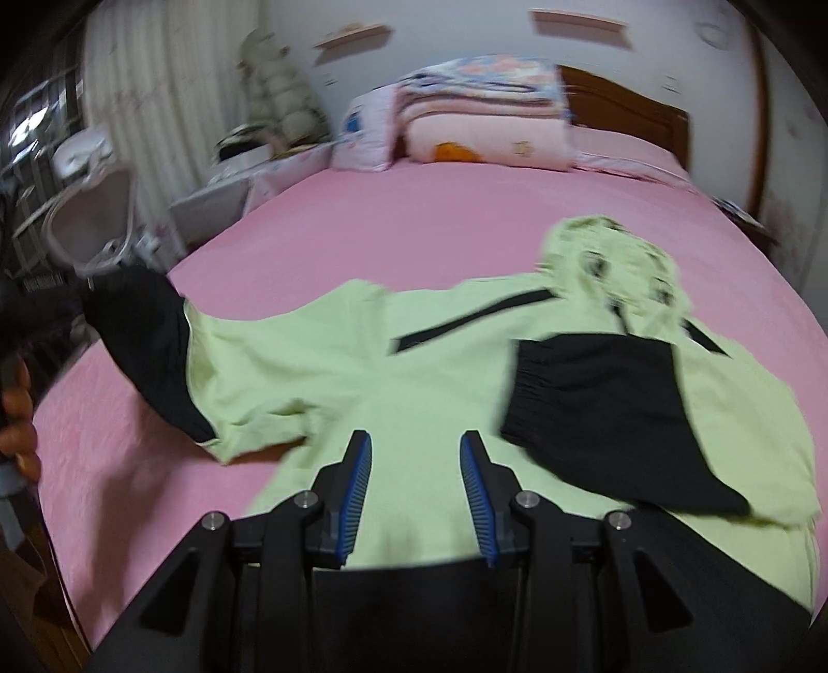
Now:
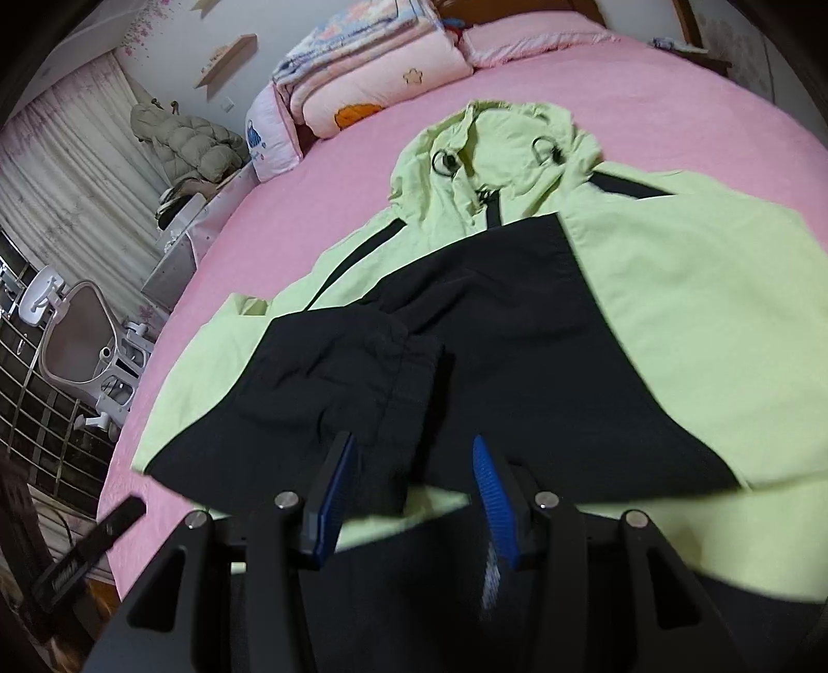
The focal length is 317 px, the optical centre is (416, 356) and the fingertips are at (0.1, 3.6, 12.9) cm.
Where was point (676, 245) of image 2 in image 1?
[728, 388]
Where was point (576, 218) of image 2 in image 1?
[681, 351]
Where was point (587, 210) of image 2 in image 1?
[687, 348]
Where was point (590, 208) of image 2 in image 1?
[688, 348]
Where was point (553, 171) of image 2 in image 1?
[665, 309]
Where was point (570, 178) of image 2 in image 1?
[676, 320]
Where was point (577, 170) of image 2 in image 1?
[679, 316]
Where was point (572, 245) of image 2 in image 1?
[677, 368]
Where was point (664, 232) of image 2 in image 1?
[724, 379]
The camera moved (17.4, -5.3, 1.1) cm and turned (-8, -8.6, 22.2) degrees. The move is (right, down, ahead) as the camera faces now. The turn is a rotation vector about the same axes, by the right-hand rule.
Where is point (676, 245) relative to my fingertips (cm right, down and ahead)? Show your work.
Match in image 1: (728, 388)
Lens distortion: too large to triangulate
Depth ≈ 14.7 cm
Right of the camera ≈ 17.2 cm
Down from the camera ≈ -7.4 cm
Offset = (right, down, depth) - fingertips = (17.2, -7.4, 14.7) - (0.1, 3.6, 12.9) = (17.1, -11.0, 1.8) cm
Would the fingertips close on that exact spot? no
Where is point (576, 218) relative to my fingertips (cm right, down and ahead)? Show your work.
Match in image 1: (681, 351)
Lens distortion: too large to triangulate
Depth ≈ 18.7 cm
Right of the camera ≈ 11.3 cm
Down from the camera ≈ -9.8 cm
Offset = (right, down, depth) - fingertips = (11.3, -9.8, 18.7) - (0.1, 3.6, 12.9) = (11.2, -13.4, 5.8) cm
Would the fingertips close on that exact spot? no
